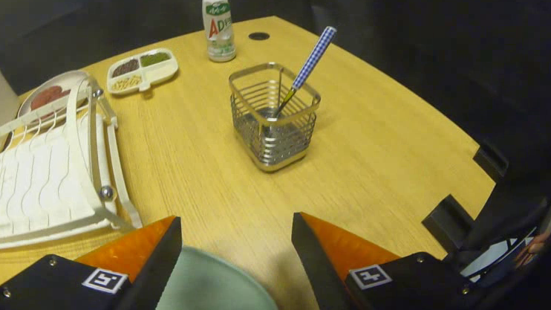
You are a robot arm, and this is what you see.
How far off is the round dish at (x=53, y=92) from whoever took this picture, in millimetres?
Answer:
363 mm
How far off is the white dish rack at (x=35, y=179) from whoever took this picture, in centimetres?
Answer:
23.8 cm
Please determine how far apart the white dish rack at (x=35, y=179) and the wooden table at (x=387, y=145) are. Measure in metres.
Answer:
0.538 m
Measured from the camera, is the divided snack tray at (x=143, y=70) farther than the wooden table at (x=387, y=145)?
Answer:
yes
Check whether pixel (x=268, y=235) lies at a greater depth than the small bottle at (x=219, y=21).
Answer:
no
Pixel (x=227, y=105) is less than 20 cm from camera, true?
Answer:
no
